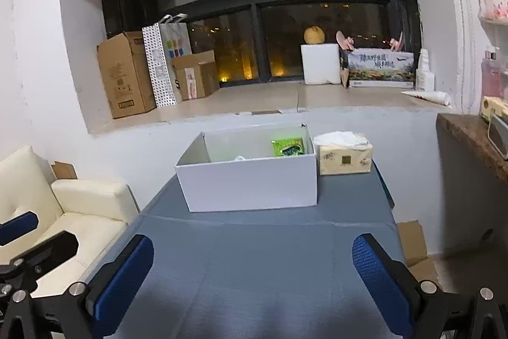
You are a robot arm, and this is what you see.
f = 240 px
Suppose I mirror this picture across its vertical axis. Would the tissue pack at pixel [345, 158] then appear on the left or right? left
To bring the tissue pack at pixel [345, 158] to the middle of the view, should the image content be dragged right or left? left
